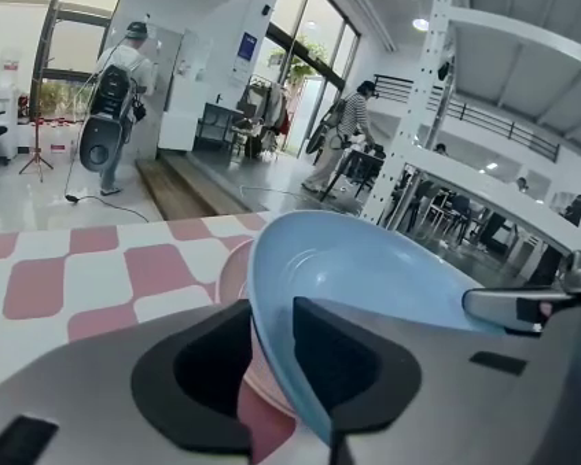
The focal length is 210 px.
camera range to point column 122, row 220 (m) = 1.35
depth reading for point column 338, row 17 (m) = 3.95
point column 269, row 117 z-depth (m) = 3.67
